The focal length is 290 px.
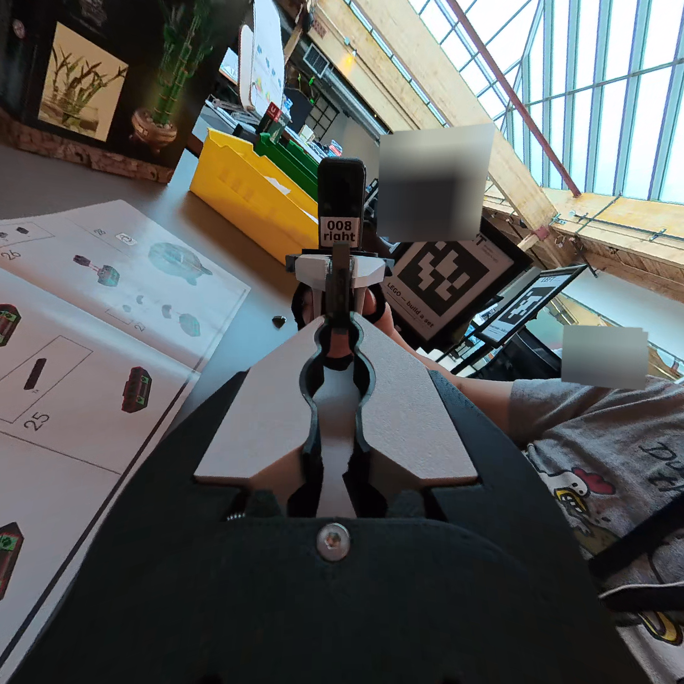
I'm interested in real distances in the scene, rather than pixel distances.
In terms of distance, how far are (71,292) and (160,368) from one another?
87 millimetres

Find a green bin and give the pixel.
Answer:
[292,155]

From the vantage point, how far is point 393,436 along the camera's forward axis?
73 millimetres

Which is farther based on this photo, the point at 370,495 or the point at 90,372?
the point at 370,495

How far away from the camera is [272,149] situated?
0.696 meters

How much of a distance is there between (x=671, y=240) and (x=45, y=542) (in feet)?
22.944

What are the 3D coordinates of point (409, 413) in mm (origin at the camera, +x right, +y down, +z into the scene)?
(19, 20, 80)

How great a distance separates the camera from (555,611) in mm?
42

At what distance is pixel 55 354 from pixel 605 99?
7.802 meters

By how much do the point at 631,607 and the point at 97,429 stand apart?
41.2 cm

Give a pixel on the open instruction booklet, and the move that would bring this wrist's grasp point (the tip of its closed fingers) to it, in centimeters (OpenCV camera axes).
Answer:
(111,333), offset (-16.6, 0.8, 5.5)

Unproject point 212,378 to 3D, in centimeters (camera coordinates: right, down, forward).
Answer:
(-11.3, 3.2, 25.1)

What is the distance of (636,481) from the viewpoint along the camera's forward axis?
0.931 feet

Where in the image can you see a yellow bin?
(252, 200)

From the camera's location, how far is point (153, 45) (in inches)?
12.02

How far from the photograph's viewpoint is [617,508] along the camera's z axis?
27.7 cm

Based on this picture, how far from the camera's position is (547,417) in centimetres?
38.1

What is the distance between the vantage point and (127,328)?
8.77 inches

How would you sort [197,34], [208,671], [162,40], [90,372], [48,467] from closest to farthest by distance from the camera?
1. [208,671]
2. [48,467]
3. [90,372]
4. [162,40]
5. [197,34]

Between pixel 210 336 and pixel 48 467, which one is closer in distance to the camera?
pixel 48 467

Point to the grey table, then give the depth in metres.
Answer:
[237, 333], 0.317 metres

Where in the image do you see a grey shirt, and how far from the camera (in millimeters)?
(592, 444), 327 millimeters
